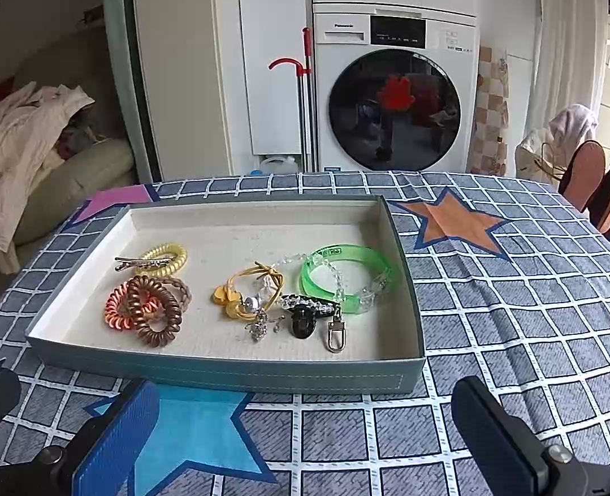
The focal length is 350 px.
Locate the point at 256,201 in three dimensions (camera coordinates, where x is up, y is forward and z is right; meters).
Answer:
(0.049, 0.360, -0.051)

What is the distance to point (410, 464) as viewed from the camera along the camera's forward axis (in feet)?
0.52

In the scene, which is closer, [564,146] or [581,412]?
[581,412]

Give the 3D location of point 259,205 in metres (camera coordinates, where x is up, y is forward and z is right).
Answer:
(0.045, 0.360, -0.047)

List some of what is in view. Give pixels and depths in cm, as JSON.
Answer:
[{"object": "tray", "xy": [223, 370], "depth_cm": 18.9}]

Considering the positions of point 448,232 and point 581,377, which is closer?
point 581,377

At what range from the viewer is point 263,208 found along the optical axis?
1.190ft

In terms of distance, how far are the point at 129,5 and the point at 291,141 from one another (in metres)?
0.81

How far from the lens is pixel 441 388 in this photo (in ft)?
0.65

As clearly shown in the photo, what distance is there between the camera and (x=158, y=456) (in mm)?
164

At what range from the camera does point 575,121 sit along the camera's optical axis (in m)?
0.73

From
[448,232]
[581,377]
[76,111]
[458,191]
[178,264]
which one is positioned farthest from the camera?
[76,111]

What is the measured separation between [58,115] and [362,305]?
116.1 centimetres

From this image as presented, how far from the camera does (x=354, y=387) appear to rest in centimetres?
19.3

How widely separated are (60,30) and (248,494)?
2.45 m

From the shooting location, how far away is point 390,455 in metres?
0.16

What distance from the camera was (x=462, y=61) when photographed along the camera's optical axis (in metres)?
1.04

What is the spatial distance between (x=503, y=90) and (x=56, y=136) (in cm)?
162.4
